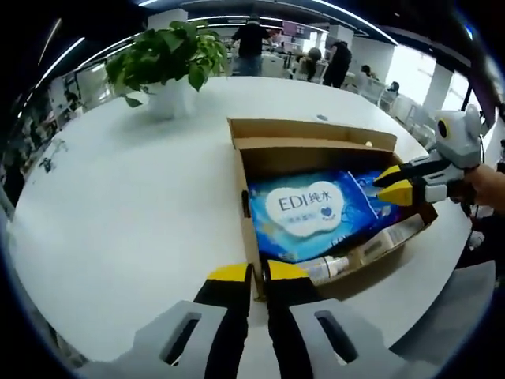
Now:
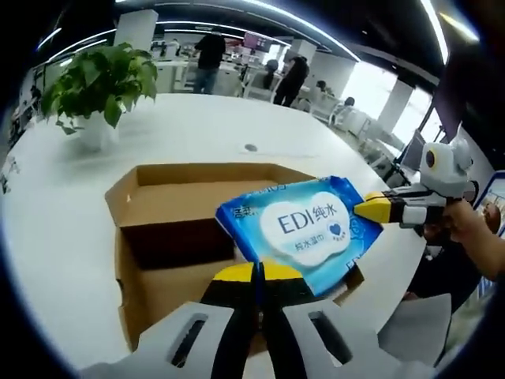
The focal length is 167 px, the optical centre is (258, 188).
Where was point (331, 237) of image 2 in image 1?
moved
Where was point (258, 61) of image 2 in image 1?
[300, 48]
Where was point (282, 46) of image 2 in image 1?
[319, 33]
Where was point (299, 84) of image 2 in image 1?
[344, 70]
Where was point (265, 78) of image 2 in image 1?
[310, 65]
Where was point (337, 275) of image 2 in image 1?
moved
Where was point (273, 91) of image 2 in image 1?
[321, 78]
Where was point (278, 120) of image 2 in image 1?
[337, 99]
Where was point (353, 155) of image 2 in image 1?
[406, 134]
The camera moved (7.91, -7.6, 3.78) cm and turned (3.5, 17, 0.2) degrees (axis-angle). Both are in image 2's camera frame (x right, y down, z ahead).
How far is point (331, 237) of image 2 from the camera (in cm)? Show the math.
Same point in image 1: it moved, so can't triangulate
Depth: about 15.1 cm
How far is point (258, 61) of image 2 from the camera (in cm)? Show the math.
Same point in image 1: (300, 48)
Lens distortion: too large to triangulate
Depth: about 261.6 cm
